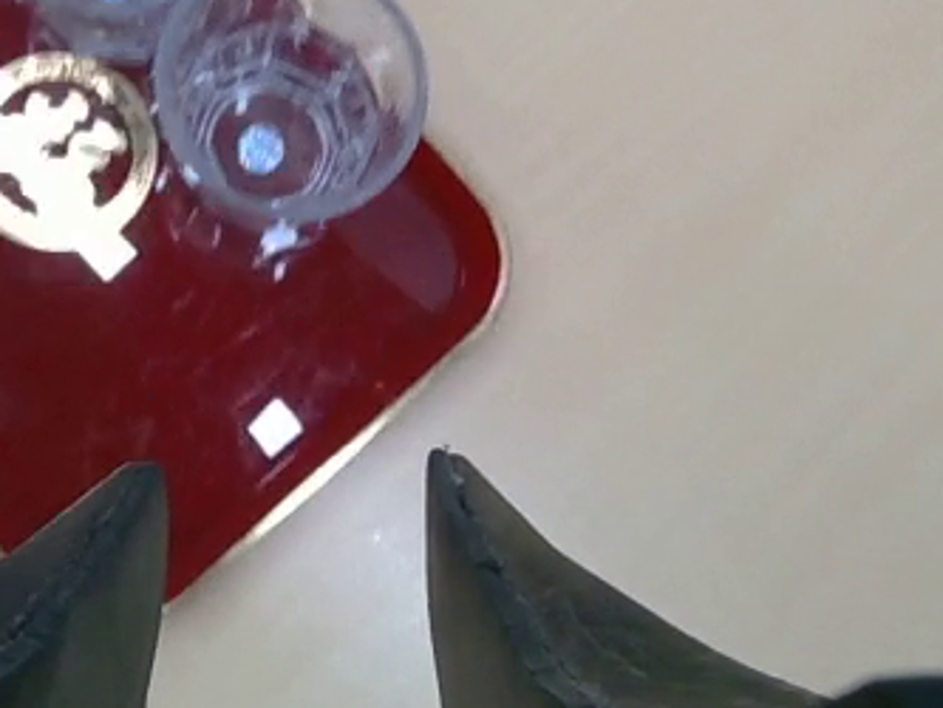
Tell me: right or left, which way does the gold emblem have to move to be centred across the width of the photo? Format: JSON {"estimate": "right"}
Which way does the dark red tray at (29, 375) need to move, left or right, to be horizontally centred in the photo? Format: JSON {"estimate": "right"}
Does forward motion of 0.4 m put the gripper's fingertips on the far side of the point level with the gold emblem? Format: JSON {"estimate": true}
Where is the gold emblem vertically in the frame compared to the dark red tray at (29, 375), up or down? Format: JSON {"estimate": "up"}
